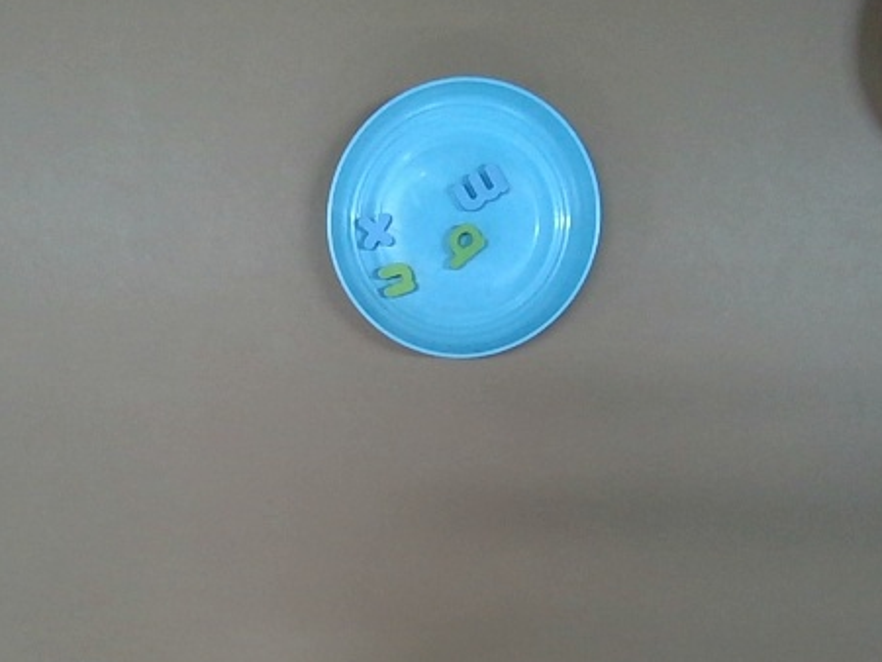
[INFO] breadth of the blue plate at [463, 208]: 7.9 inches.
